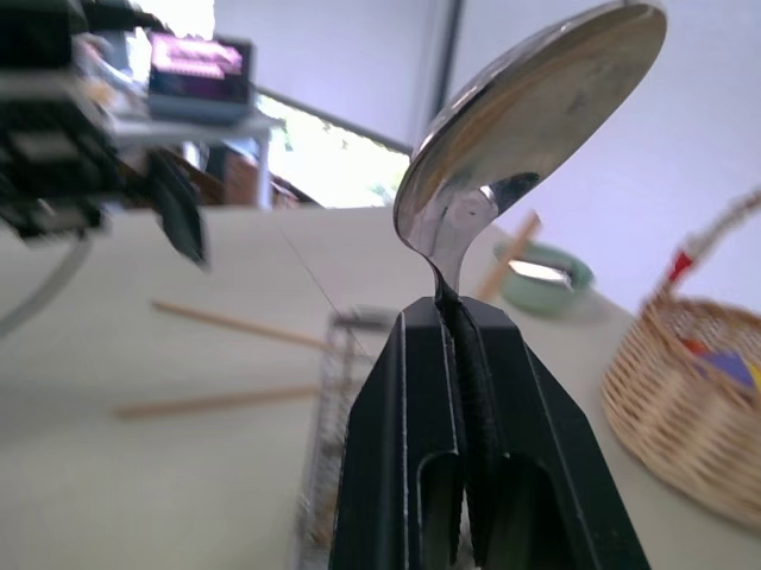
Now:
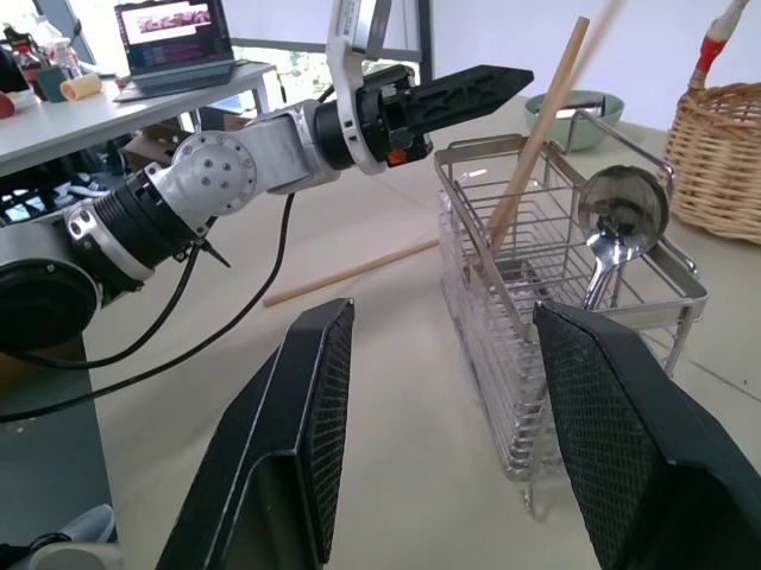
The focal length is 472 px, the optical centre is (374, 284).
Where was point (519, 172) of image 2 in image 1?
hidden
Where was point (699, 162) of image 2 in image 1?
[648, 384]
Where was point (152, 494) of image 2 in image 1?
out of view
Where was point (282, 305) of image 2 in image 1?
[136, 419]
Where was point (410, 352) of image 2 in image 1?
[249, 536]
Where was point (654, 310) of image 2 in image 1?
out of view
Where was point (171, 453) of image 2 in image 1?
out of view
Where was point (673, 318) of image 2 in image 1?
out of view
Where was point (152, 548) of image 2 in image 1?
out of view
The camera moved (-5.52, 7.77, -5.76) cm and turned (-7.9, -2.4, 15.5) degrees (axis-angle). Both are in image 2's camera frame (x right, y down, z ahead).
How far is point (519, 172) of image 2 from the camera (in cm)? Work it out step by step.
In image 1: hidden, so can't triangulate
Estimated depth ≈ 33.8 cm
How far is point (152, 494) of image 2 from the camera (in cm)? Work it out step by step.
In image 1: out of view, so can't triangulate
Estimated depth ≈ 30.8 cm
